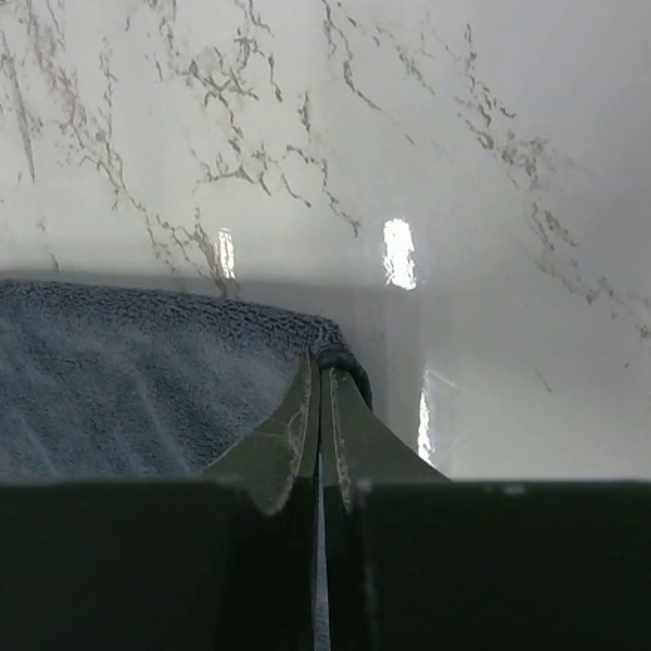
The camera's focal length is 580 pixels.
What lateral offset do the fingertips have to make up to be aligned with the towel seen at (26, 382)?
Left by 12.0 centimetres

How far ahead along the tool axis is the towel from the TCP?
4.5 centimetres

